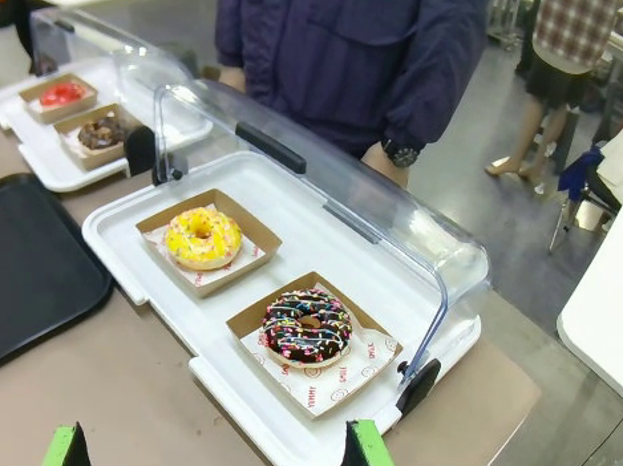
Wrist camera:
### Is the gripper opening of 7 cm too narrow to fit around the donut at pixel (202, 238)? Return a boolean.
true

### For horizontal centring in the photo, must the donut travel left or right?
right

